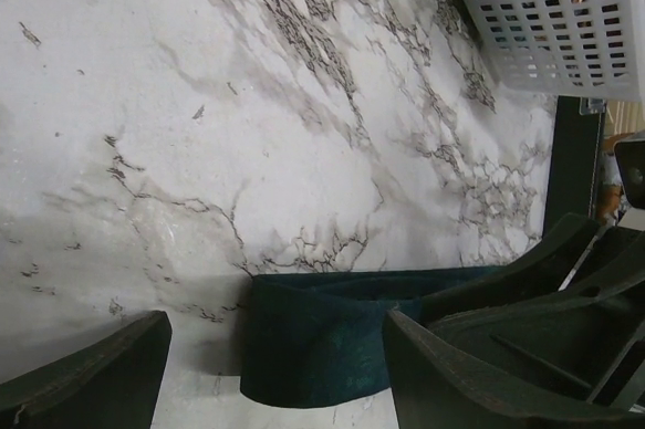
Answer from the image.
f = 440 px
Input: To slip past the white basket at pixel <550, 44> without contact, should the gripper travel along the right or left part of the frame?
Output: left
Input: Which way should the white basket at pixel <550, 44> slide to get closer to the centre of the photo, left or right?
Output: left
